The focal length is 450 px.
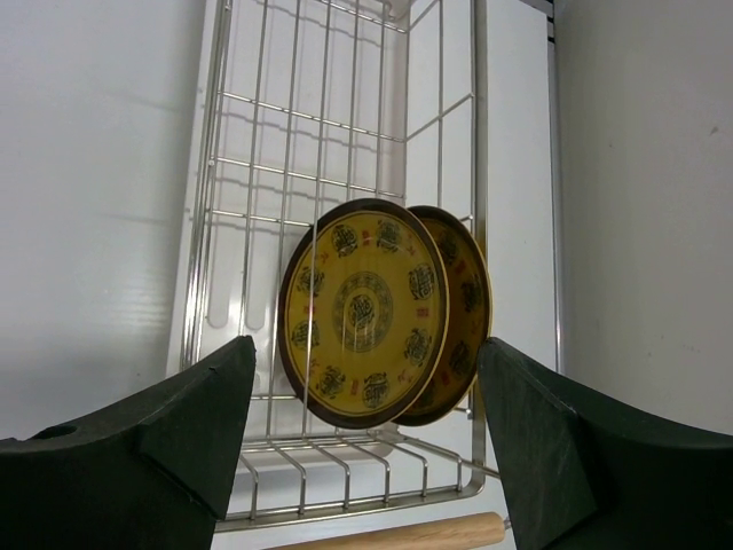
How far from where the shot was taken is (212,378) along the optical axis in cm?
10.8

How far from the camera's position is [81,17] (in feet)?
1.072

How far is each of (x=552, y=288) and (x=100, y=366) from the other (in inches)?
17.83

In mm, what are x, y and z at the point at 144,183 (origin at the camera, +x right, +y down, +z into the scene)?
(-171, -72, 332)

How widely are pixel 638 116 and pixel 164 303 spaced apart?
21.17 inches

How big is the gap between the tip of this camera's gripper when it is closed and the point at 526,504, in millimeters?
66

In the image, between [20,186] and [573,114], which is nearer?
[20,186]

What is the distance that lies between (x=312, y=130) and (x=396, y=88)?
108 mm

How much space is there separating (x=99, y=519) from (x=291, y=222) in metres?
0.318

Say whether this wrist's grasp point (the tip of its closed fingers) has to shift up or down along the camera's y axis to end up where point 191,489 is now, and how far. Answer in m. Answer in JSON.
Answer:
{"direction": "down", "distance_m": 0.023}

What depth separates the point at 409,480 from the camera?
40.3 centimetres

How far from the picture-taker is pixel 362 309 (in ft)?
1.028

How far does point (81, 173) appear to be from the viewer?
31.5 centimetres

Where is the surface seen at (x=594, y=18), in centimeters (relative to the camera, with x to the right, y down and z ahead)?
(28.7, -34.1, 58.0)

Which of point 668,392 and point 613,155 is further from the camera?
point 613,155

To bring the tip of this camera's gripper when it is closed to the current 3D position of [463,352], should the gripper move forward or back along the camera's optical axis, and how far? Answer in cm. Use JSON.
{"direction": "forward", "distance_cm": 13.5}

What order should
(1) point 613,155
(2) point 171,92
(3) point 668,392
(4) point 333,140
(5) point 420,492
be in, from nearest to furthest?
1. (5) point 420,492
2. (2) point 171,92
3. (4) point 333,140
4. (3) point 668,392
5. (1) point 613,155

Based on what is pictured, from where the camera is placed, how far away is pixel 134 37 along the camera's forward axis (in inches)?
13.44

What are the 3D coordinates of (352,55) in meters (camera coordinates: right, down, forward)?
(-0.022, -0.215, 0.427)

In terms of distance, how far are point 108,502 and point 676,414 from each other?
0.530 meters

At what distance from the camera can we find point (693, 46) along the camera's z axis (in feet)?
1.540

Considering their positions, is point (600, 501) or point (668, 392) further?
point (668, 392)

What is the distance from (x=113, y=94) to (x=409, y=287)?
26.1cm

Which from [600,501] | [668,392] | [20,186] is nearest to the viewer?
[600,501]

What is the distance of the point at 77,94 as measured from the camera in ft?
1.048

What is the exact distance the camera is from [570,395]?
9.3 centimetres

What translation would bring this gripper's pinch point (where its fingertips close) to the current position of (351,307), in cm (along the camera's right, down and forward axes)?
(-1.4, -0.2, 17.2)
